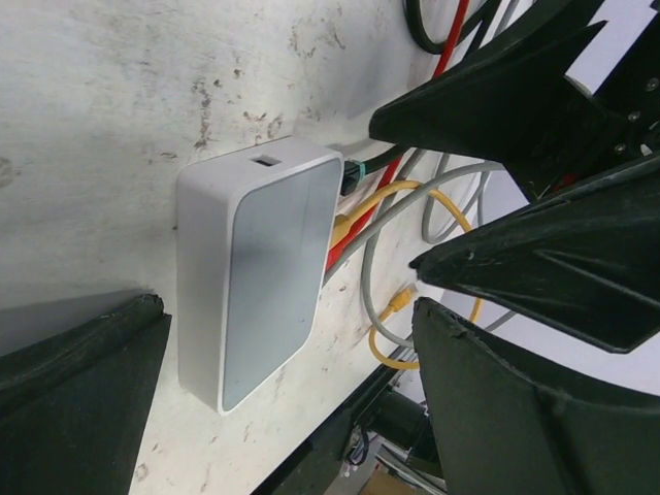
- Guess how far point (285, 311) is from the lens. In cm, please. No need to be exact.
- About 19 cm.
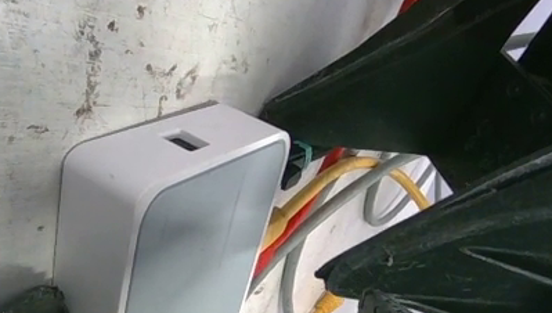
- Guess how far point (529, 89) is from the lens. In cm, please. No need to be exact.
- About 21 cm.
